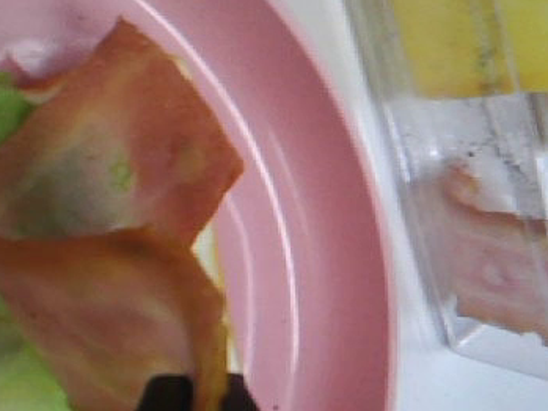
In terms of distance to the camera, between the point at x=168, y=93 and the point at x=500, y=71 the larger belongs to the point at x=500, y=71.
The depth at the point at x=36, y=107 is 15 centimetres.
The estimated depth of the point at x=2, y=74 from the camera is 15 centimetres.
The point at x=8, y=273 sits 14 centimetres from the camera.
distance from the point at x=2, y=74 to the point at x=71, y=8 is roughly 4 centimetres
In this photo, of the point at x=71, y=8 and the point at x=487, y=66, the more distant one is the point at x=487, y=66.
Between the point at x=36, y=107 and the point at x=168, y=93, the distance is 3 centimetres.
A string stretched from the point at x=8, y=273 to the point at x=487, y=66 would measure 15 centimetres.
